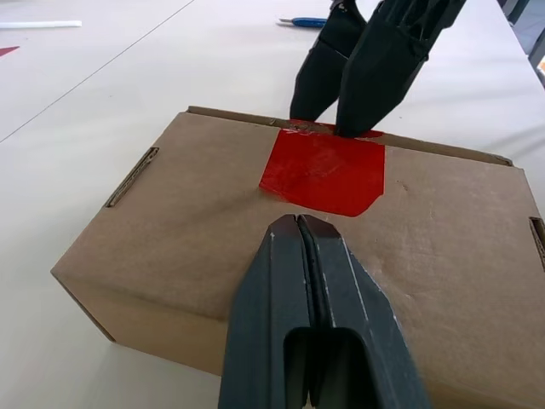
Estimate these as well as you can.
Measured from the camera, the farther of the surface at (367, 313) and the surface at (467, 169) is the surface at (467, 169).
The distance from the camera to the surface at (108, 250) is 98 mm.
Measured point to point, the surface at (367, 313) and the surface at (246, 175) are 76 mm apart.
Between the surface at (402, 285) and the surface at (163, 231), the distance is 72 mm.
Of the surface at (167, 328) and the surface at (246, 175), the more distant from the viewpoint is the surface at (246, 175).
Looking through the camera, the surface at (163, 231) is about 105 mm away.
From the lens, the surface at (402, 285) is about 93 mm away.
